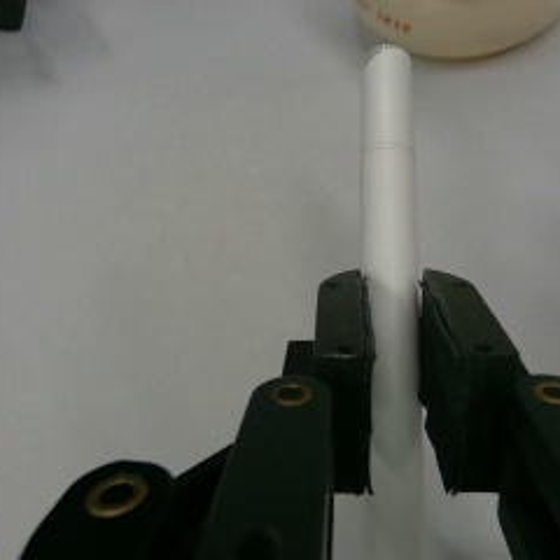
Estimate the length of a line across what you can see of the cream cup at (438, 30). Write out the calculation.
True span ≈ 7.6 cm
Edge pixels: (367, 30), (544, 30)
Span in pixels = 544 - 367 = 177 px
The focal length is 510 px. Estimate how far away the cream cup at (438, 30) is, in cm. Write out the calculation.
Distance from the camera = focal length * true span / span in pixels = 510 * 7.6 / 177 = 21.9 cm
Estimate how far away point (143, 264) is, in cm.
19.5
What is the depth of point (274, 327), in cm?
17.5
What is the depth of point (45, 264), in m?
0.201
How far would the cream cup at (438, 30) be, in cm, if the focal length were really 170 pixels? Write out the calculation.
Distance from the camera = focal length * true span / span in pixels = 170 * 7.6 / 177 = 7.3 cm
